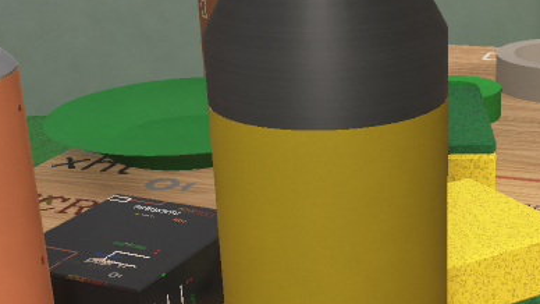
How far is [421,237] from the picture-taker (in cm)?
27.0

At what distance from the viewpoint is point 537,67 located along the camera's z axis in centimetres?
66.8

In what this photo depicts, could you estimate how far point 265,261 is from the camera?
27.0 cm

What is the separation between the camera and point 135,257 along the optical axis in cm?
39.0

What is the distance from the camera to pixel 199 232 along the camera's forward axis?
1.345ft

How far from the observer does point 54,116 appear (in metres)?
0.627

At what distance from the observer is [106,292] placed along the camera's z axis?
1.214ft

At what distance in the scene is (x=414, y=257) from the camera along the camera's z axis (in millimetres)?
270

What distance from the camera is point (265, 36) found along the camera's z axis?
25.1 centimetres
